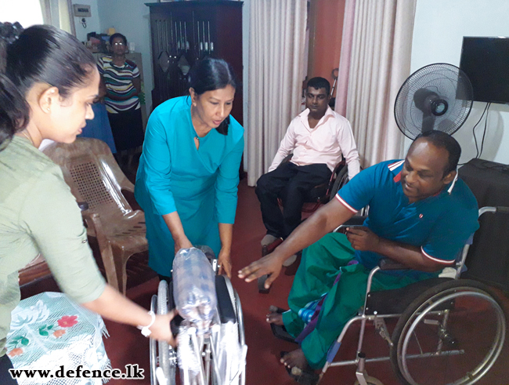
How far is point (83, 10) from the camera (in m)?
4.955
